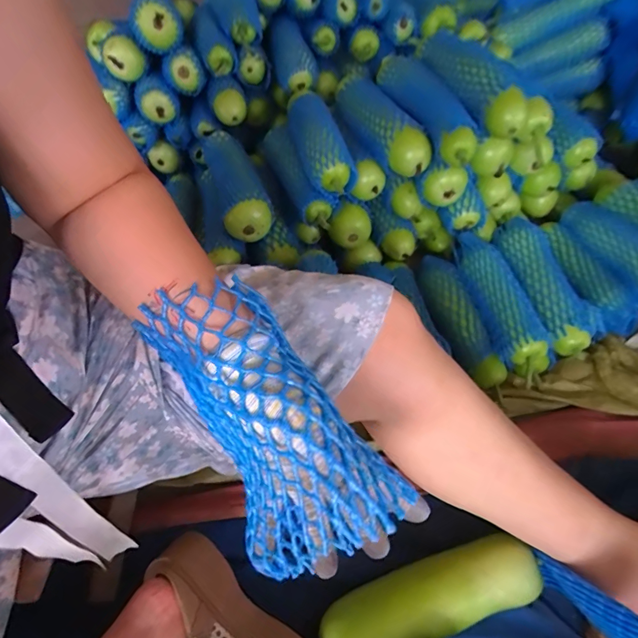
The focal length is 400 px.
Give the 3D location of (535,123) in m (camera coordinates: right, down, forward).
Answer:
(0.326, -0.294, 0.606)

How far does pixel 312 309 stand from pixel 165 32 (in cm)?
62.4

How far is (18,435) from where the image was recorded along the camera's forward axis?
27.8 cm

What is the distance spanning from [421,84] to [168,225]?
56.7cm

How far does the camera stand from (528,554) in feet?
1.437

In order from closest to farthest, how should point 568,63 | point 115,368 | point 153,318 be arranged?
1. point 153,318
2. point 115,368
3. point 568,63

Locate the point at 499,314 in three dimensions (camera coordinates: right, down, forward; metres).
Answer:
(0.267, -0.006, 0.596)

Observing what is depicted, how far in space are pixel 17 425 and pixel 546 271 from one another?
668mm

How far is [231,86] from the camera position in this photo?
29.57 inches

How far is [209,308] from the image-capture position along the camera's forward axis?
27.6 cm

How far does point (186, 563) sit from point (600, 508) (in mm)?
436

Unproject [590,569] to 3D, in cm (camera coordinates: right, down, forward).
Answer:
(26.9, 24.8, 40.0)

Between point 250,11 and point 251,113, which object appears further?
point 251,113

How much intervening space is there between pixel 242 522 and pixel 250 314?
0.344 metres

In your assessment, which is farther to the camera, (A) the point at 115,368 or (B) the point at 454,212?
(B) the point at 454,212

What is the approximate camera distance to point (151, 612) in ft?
1.269

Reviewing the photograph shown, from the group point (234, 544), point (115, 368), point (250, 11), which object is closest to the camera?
point (115, 368)

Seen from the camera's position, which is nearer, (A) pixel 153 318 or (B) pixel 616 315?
(A) pixel 153 318

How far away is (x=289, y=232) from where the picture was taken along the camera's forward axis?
71.4 centimetres

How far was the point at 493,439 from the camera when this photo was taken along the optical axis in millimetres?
379

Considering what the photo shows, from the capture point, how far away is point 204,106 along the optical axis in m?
0.767

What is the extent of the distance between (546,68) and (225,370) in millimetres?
1143

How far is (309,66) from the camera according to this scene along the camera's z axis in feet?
2.387
